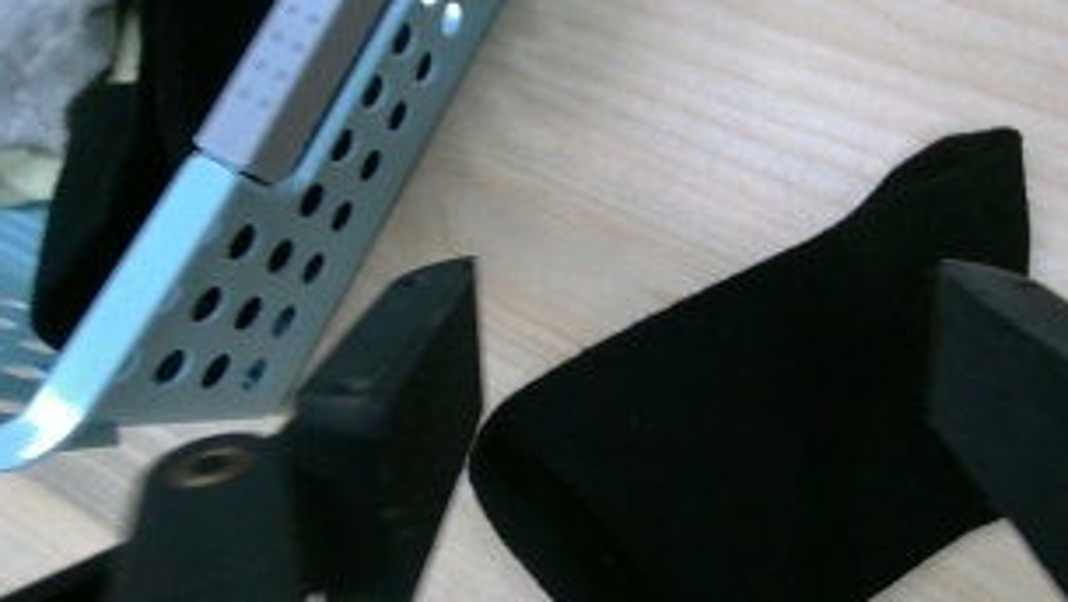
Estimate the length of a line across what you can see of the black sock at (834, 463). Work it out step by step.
Physical size ≈ 8.2 cm
Endpoints: (726, 280), (901, 575)
Apparent size = √((901 - 726)² + (575 - 280)²) = 343 px
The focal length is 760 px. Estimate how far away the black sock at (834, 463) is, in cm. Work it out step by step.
Depth = focal length × physical size / apparent size = 760 × 8.2 / 343 = 18.2 cm
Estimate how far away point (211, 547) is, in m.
0.056
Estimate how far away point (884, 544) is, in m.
0.181
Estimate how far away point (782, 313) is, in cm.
19.1
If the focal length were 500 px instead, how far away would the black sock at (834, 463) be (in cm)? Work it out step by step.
Depth = focal length × physical size / apparent size = 500 × 8.2 / 343 = 12.0 cm
